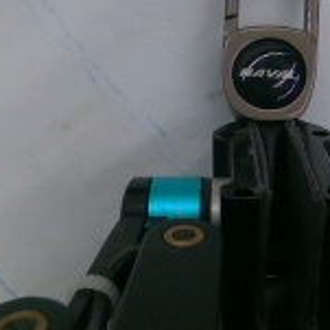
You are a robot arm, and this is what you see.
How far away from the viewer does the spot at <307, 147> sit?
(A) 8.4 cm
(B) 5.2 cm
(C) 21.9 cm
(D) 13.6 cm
A
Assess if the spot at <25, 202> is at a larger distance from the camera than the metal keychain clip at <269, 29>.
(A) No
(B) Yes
B
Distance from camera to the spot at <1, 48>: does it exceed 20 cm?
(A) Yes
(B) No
B
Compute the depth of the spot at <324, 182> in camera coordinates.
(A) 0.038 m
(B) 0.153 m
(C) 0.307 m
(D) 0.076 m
D
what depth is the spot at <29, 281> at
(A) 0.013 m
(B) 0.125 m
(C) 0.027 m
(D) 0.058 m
B
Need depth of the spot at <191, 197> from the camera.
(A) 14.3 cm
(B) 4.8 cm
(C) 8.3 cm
C
